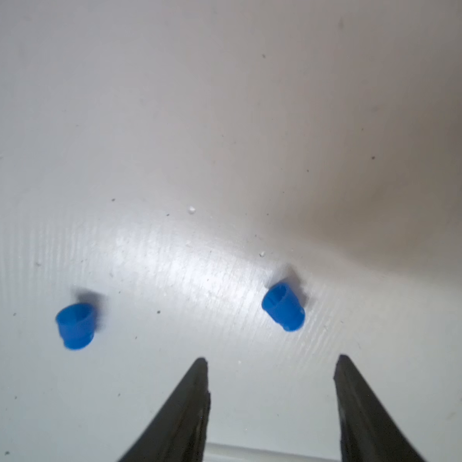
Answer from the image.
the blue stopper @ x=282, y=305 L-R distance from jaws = Right by 7 millimeters
